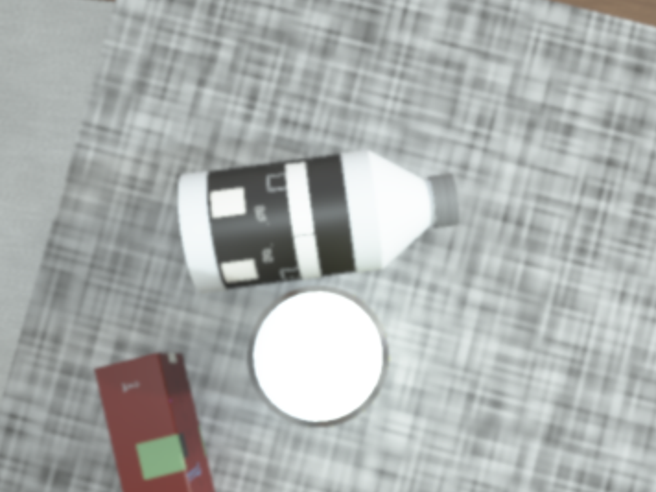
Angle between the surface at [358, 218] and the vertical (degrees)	75 degrees
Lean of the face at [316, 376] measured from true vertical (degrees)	90 degrees
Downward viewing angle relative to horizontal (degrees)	82 degrees
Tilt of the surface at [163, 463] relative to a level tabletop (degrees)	0 degrees
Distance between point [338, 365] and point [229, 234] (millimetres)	106 millimetres
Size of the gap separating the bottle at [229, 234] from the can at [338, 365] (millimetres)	12 millimetres
